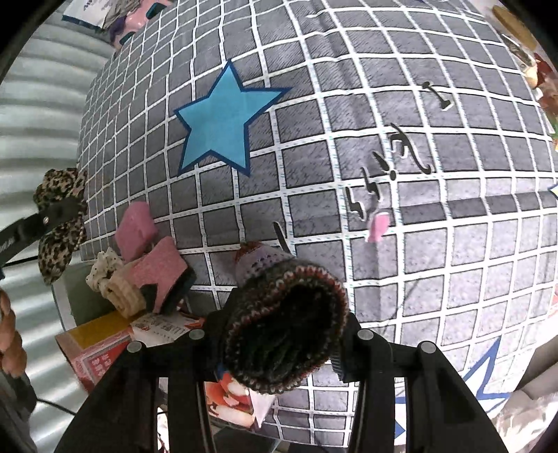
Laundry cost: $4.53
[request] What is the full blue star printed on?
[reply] The blue star is on the grey checked fabric.
[request] I want the one farther from the camera, the point at column 286, row 324 or the grey checked bedsheet at column 436, row 279. Return JSON.
[reply] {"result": "grey checked bedsheet"}
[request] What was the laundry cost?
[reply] The laundry cost was $4.53.
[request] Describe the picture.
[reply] A gripper holds a dark, fuzzy fabric item above a grey checked sheet with blue stars, with assorted small items on the left and another gripper at the left edge.
[request] which one is more distant the surface at column 210, row 72 or the point at column 101, row 270
Return JSON.
[reply] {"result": "point at column 101, row 270"}
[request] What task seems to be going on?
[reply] Picking up a fabric item
